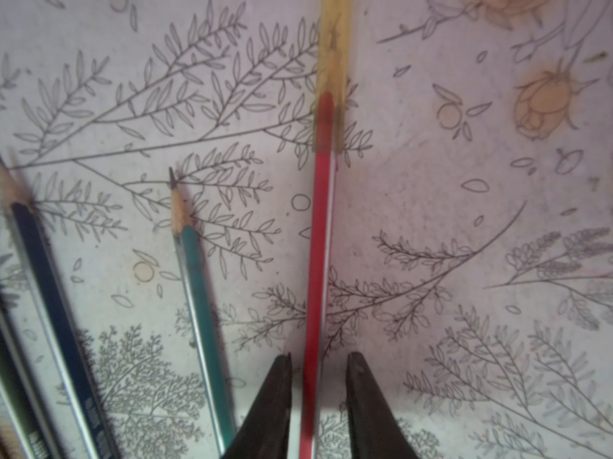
Query: Compute the depth of the spot at (228, 360) in camera coordinates.
Result: 10.1 centimeters.
Query: Please report the distance between the lens and the spot at (535, 180).
Result: 8.5 centimeters.
Query: Can you tell how far the spot at (519, 357) is from the camera?
Result: 9.4 centimeters.
Query: Please tell me the depth of the spot at (410, 85) as seen from the camera.
Result: 8.2 centimeters.
Query: please estimate depth for the spot at (17, 152)
Result: 9.4 centimeters.
Query: I want to know how far the spot at (535, 180) is from the spot at (17, 152).
Result: 18.0 centimeters.
Query: In this photo, does the spot at (170, 72) lie less than 5 centimeters from the point the shot was taken from?
Result: No.
